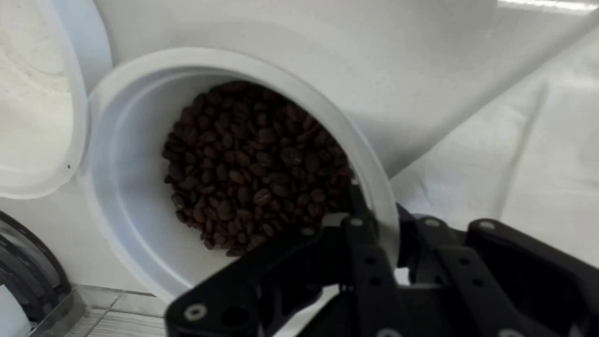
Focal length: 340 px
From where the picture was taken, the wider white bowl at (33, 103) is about 8.5 in away.
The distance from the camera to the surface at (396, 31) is 5.8 in.
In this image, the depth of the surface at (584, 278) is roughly 3.8 in.
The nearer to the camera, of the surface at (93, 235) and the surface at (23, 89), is the surface at (23, 89).
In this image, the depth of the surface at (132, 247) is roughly 7.5 in.
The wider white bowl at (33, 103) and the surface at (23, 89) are 0.4 in apart.
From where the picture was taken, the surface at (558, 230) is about 6.2 in away.
